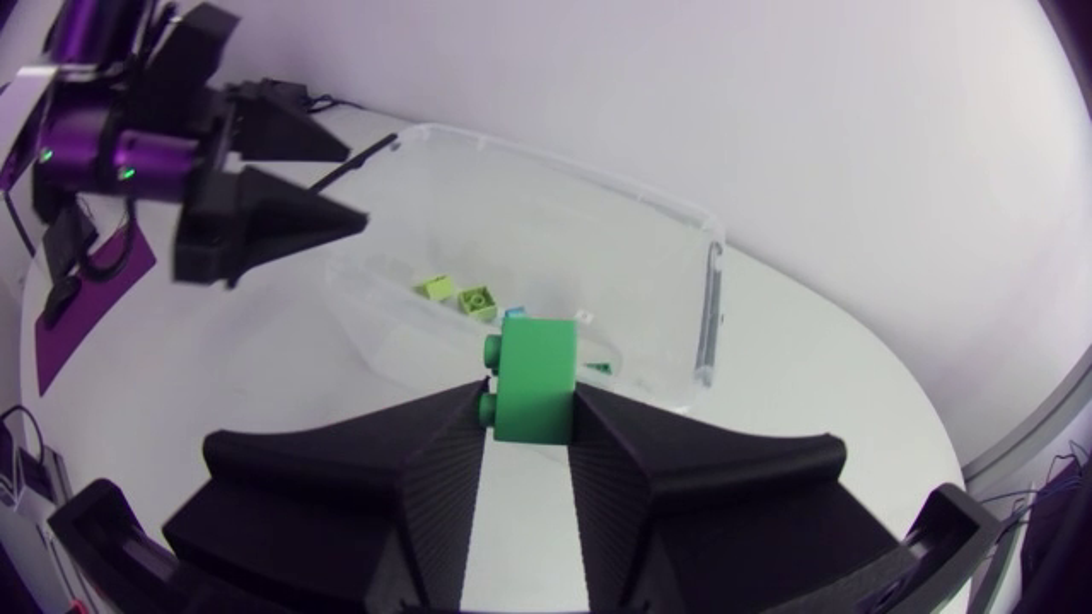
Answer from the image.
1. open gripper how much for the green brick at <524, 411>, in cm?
Looks like 2.0 centimeters.
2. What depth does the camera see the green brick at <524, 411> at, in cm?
I'd estimate 9.5 centimeters.
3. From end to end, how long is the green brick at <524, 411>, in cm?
3.2 centimeters or so.
